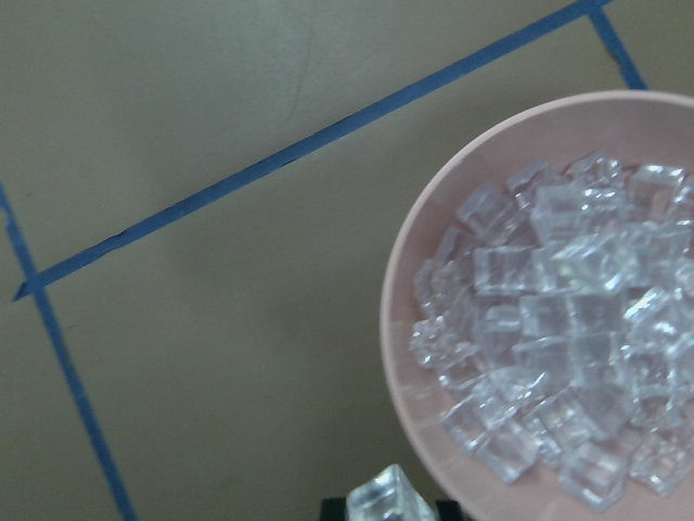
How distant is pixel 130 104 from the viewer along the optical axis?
1.112 feet

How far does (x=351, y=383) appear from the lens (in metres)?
0.31

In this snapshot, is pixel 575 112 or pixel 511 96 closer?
pixel 575 112

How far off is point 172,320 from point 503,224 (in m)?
0.21

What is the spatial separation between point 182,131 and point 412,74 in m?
0.15

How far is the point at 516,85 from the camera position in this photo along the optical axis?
1.023 ft

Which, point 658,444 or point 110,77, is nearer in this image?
point 658,444

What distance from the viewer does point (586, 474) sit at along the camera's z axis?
24.8 cm

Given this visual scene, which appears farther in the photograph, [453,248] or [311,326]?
[311,326]

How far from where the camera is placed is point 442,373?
259 mm

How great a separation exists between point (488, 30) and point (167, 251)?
25.0cm

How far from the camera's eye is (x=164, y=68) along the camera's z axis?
338 mm

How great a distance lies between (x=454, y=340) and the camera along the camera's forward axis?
0.26 metres

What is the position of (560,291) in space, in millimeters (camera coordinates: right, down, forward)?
(103, 16, 244)

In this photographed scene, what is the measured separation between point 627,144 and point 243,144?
22.2 centimetres

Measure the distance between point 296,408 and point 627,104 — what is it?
24.2cm

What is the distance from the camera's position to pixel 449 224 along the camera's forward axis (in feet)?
0.88

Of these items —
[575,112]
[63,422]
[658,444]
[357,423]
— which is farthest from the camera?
[63,422]

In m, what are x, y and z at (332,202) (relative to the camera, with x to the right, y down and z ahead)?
(-0.010, -0.036, 0.320)

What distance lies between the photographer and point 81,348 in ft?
1.09

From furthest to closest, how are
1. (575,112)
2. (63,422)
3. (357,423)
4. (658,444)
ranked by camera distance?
(63,422)
(357,423)
(658,444)
(575,112)

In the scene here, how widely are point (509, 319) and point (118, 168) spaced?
0.874 ft

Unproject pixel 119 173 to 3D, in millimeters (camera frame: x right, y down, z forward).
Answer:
(-154, -58, 337)
